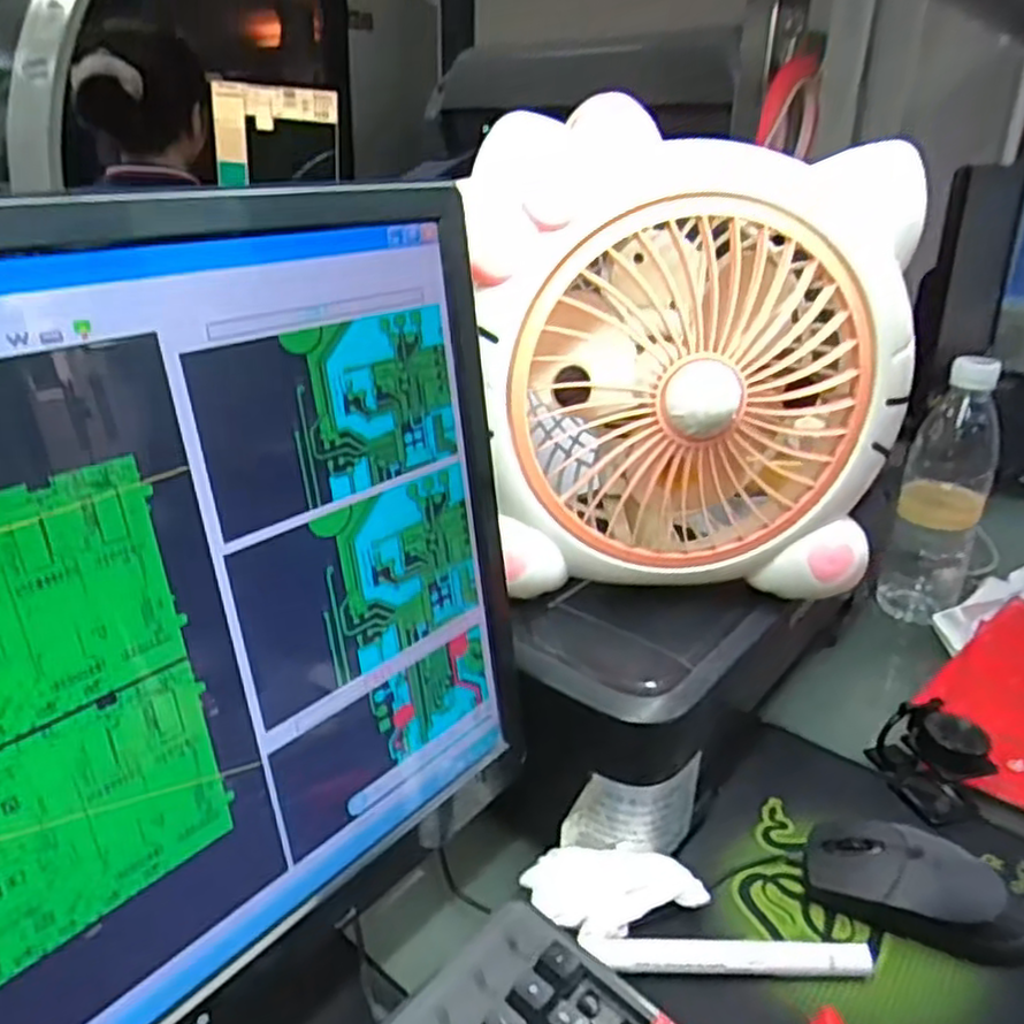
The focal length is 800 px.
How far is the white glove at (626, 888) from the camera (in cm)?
42.1
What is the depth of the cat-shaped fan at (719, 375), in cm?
45.3
